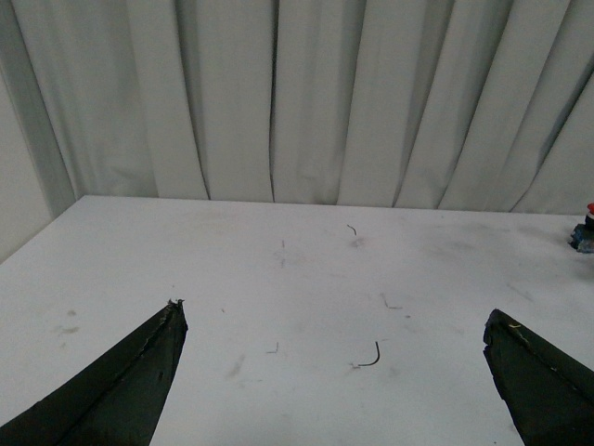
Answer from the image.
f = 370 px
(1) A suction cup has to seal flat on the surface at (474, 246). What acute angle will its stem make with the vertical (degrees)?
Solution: 0
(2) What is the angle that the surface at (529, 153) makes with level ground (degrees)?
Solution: 79
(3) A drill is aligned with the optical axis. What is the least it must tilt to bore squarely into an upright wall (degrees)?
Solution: 31
